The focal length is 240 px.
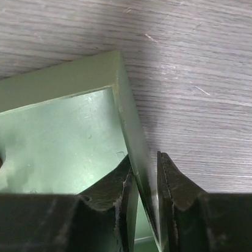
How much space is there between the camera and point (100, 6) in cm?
12.6

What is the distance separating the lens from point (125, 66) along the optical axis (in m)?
0.14

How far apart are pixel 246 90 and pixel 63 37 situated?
0.381 feet

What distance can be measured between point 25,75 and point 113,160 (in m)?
0.08

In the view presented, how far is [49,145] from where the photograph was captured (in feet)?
0.55

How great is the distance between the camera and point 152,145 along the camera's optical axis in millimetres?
172

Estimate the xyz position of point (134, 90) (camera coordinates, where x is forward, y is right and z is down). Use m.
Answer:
(0.150, 0.006, -0.022)

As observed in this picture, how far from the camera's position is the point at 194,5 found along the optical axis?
0.408 ft

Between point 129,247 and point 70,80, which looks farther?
point 70,80

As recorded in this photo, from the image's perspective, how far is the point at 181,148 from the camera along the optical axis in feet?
0.57

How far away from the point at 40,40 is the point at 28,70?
0.02 meters

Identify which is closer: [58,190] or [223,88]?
[223,88]

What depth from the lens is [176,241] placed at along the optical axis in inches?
2.31

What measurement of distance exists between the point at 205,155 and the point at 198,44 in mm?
83

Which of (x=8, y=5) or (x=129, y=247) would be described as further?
(x=8, y=5)

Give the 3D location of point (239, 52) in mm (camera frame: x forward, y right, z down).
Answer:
(137, 68, -44)

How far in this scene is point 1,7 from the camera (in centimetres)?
12.7

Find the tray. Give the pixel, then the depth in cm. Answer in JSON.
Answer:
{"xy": [48, 83], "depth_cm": 12.3}
